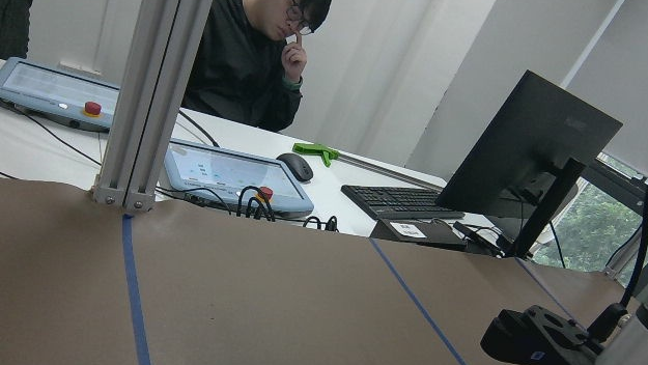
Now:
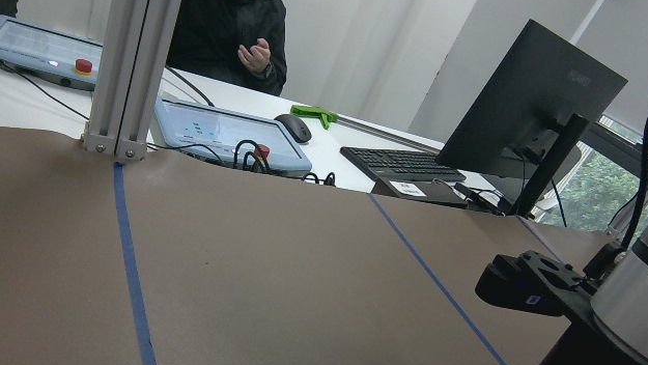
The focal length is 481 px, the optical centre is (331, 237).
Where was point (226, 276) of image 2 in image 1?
[231, 332]
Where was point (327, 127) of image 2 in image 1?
[328, 164]
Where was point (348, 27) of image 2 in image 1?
[349, 62]
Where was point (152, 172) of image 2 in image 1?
[160, 223]
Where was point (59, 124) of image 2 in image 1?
[66, 168]
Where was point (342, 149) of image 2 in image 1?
[343, 188]
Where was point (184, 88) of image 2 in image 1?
[190, 128]
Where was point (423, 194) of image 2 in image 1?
[423, 235]
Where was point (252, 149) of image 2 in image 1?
[256, 194]
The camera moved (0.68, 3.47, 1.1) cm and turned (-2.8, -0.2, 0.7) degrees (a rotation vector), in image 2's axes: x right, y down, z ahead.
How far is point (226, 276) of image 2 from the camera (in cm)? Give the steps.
Match in image 1: (231, 332)
Lens distortion: small
Corrected for the turn = (231, 332) rotated by (2.8, 0.2, -0.7) degrees = (235, 309)
Disparity in y = 309 - 276 = 33 px
Pixels from centre = 309 - 237 = 72 px
Depth = (focal length * move down - pixels from centre * move ahead) / disparity = (481 * 3.47 - 72 * 1.1) / 33 = (1669.07 - 79.2) / 33 = 1589.87 / 33 = 48.2 cm
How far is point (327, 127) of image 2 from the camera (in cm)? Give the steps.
Match in image 1: (328, 164)
Lens distortion: small
Corrected for the turn = (328, 164) rotated by (2.8, 0.2, -0.7) degrees = (329, 140)
Disparity in y = 140 - 127 = 13 px
Pixels from centre = 140 - 237 = -97 px
Depth = (focal length * move down - pixels from centre * move ahead) / disparity = (481 * 3.47 - (-97) * 1.1) / 13 = (1669.07 - (-106.7)) / 13 = 1775.77 / 13 = 136.6 cm
